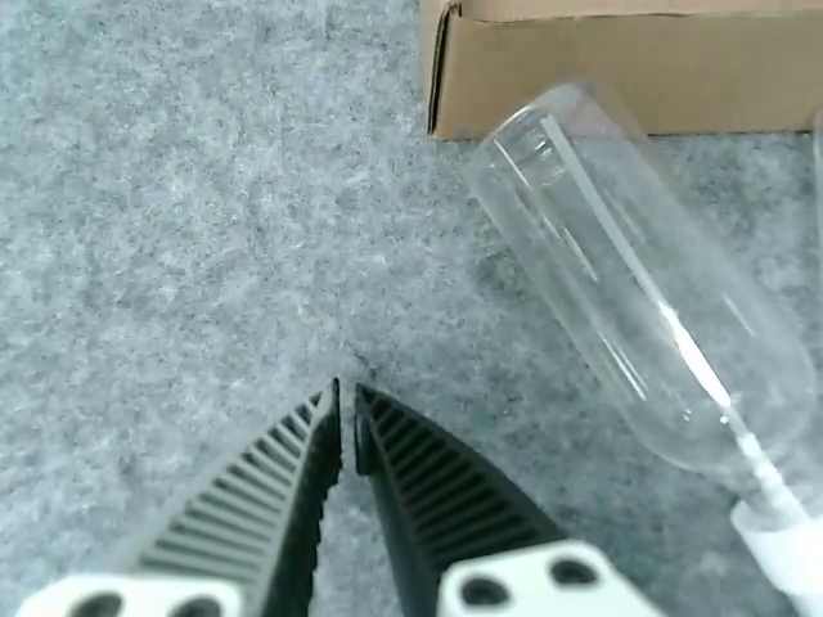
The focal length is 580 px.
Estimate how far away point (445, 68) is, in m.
0.141
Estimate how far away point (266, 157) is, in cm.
17.7
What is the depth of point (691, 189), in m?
0.167
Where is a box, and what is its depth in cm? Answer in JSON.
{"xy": [617, 64], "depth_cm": 14.0}
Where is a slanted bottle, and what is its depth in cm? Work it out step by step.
Position in the image: (630, 296)
Endpoints: (615, 407), (762, 289)
Size in the image = √((762 - 615)² + (407 - 289)²) = 189 px
True size ≈ 4.9 cm
Depth = focal length · true size / size in the image = 580 · 4.9 / 189 = 15.0 cm
